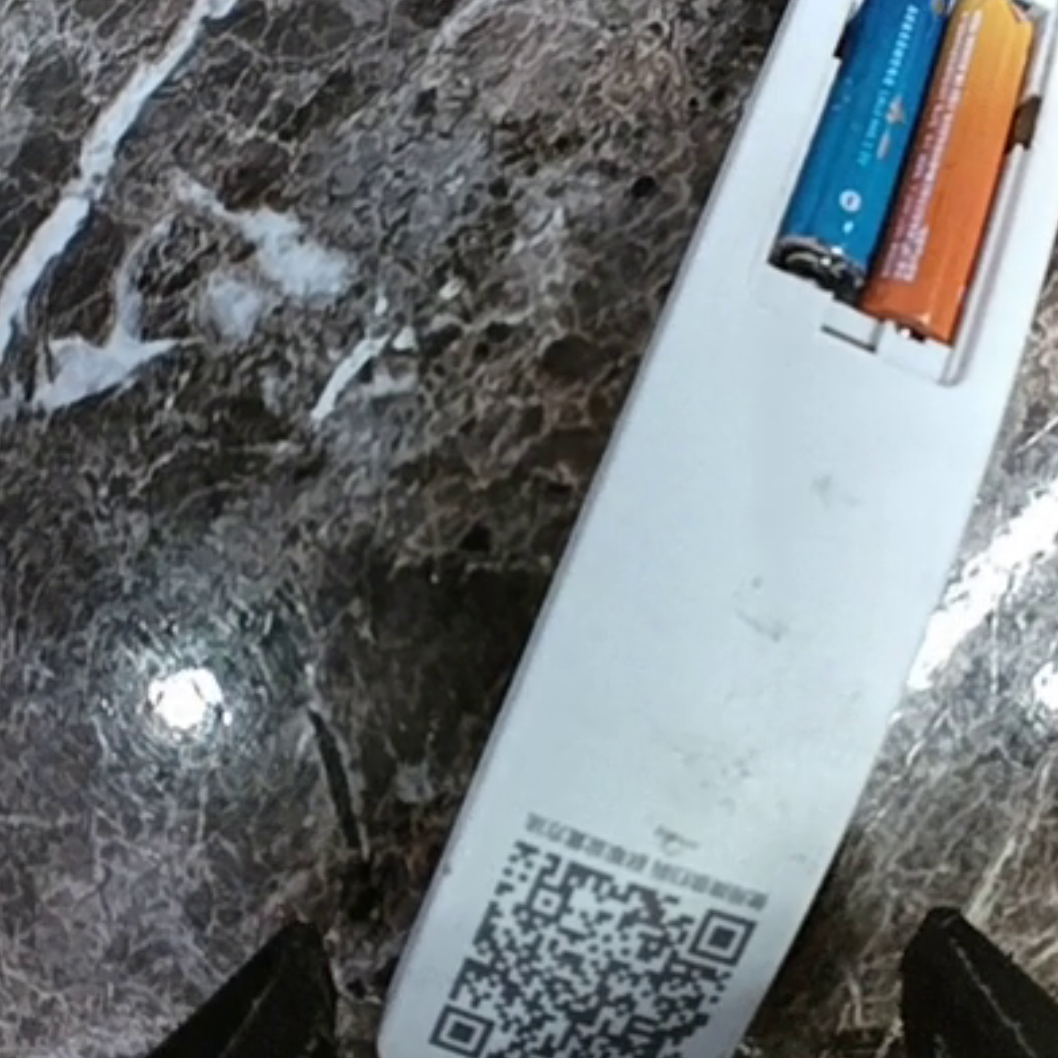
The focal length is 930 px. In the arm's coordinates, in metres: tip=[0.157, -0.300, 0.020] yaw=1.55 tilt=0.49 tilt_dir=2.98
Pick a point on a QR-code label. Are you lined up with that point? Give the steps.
QR-code label: at (589, 975)
Spot straight below the gripper: (622, 969)
Offset right in the picture ≈ -0.003 m
Offset up in the picture ≈ 0.005 m
Picture right, in the arm's axes = (cos(yaw), sin(yaw)) = (cos(1.55), sin(1.55)) = (0.021, 1.000)
Picture up, in the arm's axes = (-sin(yaw), cos(yaw)) = (-1.000, 0.021)
Move = offset right * picture right + offset up * picture up = -0.003 * (0.021, 1.000) + 0.005 * (-1.000, 0.021) = (-0.005, -0.003) m
New position = tip + move = (0.157, -0.300) + (-0.005, -0.003) = (0.152, -0.303) m
Length of the move = sqrt((-0.005)^2 + (-0.003)^2) = 0.006 m
Lined up (within 0.02 m)? 0.006 < 0.02, so yes
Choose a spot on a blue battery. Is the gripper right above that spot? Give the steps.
Blue battery: at (889, 49)
Spot straight below the gripper: (622, 969)
Offset right in the picture ≈ 0.030 m
Offset up in the picture ≈ 0.099 m
Picture right, in the arm's axes = (cos(yaw), sin(yaw)) = (cos(1.55), sin(1.55)) = (0.021, 1.000)
Picture up, in the arm's axes = (-sin(yaw), cos(yaw)) = (-1.000, 0.021)
Move = offset right * picture right + offset up * picture up = 0.030 * (0.021, 1.000) + 0.099 * (-1.000, 0.021) = (-0.098, 0.032) m
New position = tip + move = (0.157, -0.300) + (-0.098, 0.032) = (0.059, -0.268) m
Length of the move = sqrt((-0.098)^2 + 0.032^2) = 0.103 m
Lined up (within 0.02 m)? 0.103 >= 0.02, so no
